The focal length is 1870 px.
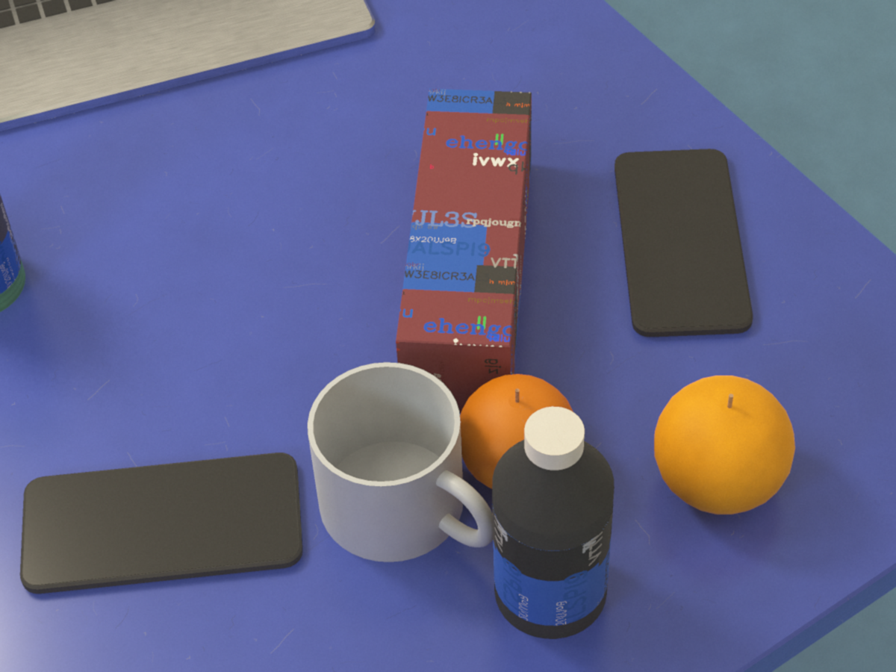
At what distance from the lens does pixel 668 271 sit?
46.82 inches

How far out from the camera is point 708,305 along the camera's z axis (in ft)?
3.84

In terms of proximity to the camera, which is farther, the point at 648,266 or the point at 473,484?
the point at 648,266

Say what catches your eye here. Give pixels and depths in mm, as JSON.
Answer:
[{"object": "phone", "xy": [682, 243], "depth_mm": 1204}]

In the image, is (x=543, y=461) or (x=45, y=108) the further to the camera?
(x=45, y=108)

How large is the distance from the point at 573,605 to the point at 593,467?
0.316 ft

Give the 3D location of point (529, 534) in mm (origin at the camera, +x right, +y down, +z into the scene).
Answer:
(42, 102, 957)

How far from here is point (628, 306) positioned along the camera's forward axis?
3.881ft

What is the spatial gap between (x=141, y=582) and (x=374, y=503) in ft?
0.49

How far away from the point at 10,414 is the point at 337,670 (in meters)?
0.27

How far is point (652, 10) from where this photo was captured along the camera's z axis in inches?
90.75

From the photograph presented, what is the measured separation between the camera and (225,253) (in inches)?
48.09

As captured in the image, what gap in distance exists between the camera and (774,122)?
2.18 meters

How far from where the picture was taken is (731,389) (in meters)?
1.05

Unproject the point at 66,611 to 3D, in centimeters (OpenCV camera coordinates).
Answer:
(-21.6, 15.6, 105.6)

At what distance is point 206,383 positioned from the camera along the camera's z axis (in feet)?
3.79

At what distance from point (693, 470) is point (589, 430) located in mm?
101
